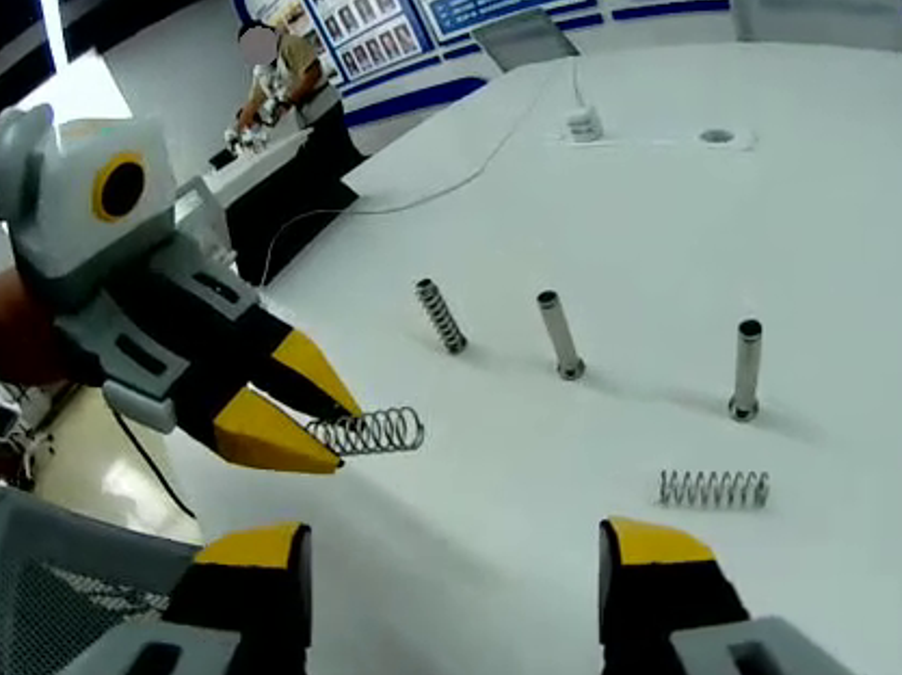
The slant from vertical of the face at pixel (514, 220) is 90°.
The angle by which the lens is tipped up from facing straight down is 53°.
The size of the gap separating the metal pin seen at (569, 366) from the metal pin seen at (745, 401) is 9.1cm.
